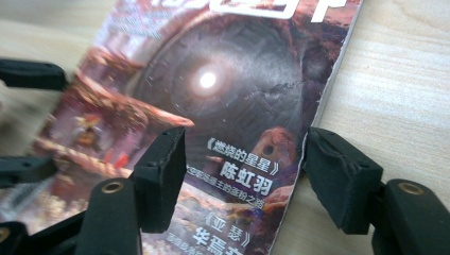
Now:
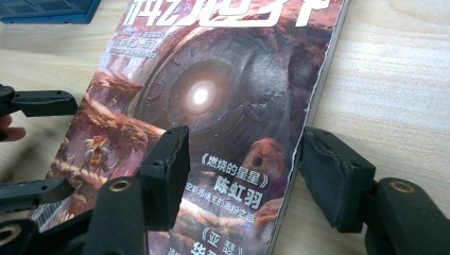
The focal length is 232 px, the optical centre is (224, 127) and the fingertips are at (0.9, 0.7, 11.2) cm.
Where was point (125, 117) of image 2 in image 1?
[123, 96]
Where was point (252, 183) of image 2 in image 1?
[262, 170]
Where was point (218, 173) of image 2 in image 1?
[225, 159]
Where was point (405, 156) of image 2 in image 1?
[410, 151]
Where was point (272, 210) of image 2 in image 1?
[282, 197]
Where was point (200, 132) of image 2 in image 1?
[206, 116]
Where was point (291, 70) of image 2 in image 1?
[305, 63]
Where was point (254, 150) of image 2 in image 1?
[264, 138]
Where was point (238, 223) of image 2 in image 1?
[245, 209]
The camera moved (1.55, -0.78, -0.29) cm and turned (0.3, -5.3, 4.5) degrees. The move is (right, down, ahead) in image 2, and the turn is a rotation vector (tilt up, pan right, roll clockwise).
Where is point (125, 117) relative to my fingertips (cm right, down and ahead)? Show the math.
Match in image 1: (123, 96)
Lens distortion: small
Corrected for the turn = (123, 96) rotated by (-0.3, 5.3, -4.5) degrees = (146, 105)
Parallax in x = 146 - 125 = 21 px
Pixels from centre = 146 - 224 = -78 px
Depth = (focal length * move right - pixels from centre * move ahead) / parallax = (232 * 1.55 - (-78) * (-0.29)) / 21 = (359.6 - 22.62) / 21 = 336.98 / 21 = 16.0 cm
Right of the camera = (x - centre x) * depth / focal length = (125 - 224) * 16.0 / 232 = -6.8 cm
Down from the camera = (y - centre y) * depth / focal length = (117 - 127) * 16.0 / 232 = -0.7 cm
From the fingertips = (right, down, depth) - fingertips = (-6.8, -0.7, 16.0) - (0.9, 0.7, 11.2) = (-7.7, -1.4, 4.8) cm
Between the fingers? no
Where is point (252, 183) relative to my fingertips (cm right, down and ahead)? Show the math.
Match in image 1: (262, 170)
Lens distortion: small
Corrected for the turn = (262, 170) rotated by (-0.3, 5.3, -4.5) degrees = (288, 168)
Parallax in x = 288 - 252 = 36 px
Pixels from centre = 288 - 224 = 64 px
Depth = (focal length * move right - pixels from centre * move ahead) / parallax = (232 * 1.55 - 64 * (-0.29)) / 36 = (359.6 - (-18.56)) / 36 = 378.16 / 36 = 10.5 cm
Right of the camera = (x - centre x) * depth / focal length = (252 - 224) * 10.5 / 232 = 1.3 cm
Down from the camera = (y - centre y) * depth / focal length = (183 - 127) * 10.5 / 232 = 2.5 cm
From the fingertips = (right, down, depth) - fingertips = (1.3, 2.5, 10.5) - (0.9, 0.7, 11.2) = (0.4, 1.8, -0.7) cm
Between the fingers? maybe
